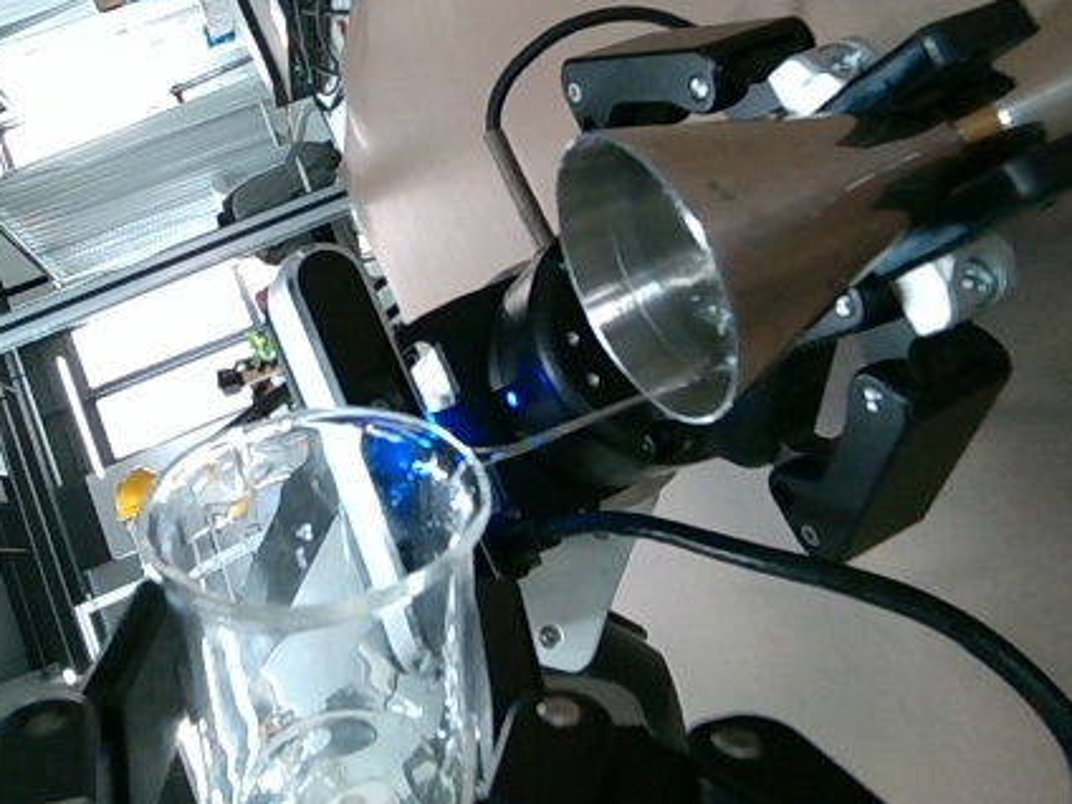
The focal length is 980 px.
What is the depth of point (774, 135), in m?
0.17
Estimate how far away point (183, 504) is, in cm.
15.6
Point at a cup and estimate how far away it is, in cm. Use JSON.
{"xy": [307, 539], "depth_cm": 16.9}
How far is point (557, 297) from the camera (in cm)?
28.6
